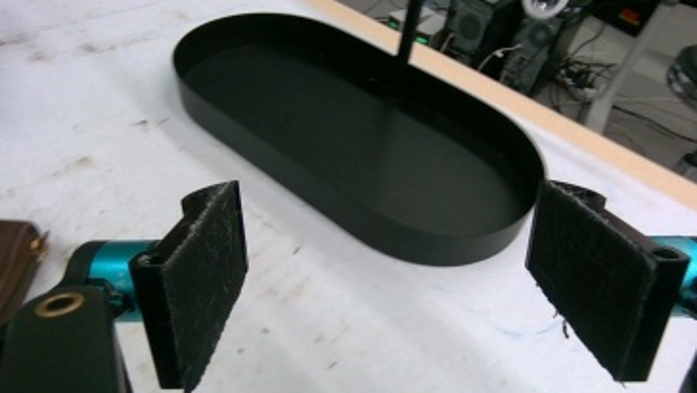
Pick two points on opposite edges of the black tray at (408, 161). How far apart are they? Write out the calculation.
True size ≈ 28.8 cm
Edges: (179, 46), (521, 222)
Size in the image = √((521 - 179)² + (222 - 46)²) = 385 px
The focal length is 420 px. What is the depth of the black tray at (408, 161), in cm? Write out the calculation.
Distance from the camera = focal length · true size / size in the image = 420 · 28.8 / 385 = 31.4 cm
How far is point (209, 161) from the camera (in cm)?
28.1
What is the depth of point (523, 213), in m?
0.281
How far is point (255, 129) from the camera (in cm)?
30.7
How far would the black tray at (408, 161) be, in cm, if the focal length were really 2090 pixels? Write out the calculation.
Distance from the camera = focal length · true size / size in the image = 2090 · 28.8 / 385 = 156.3 cm
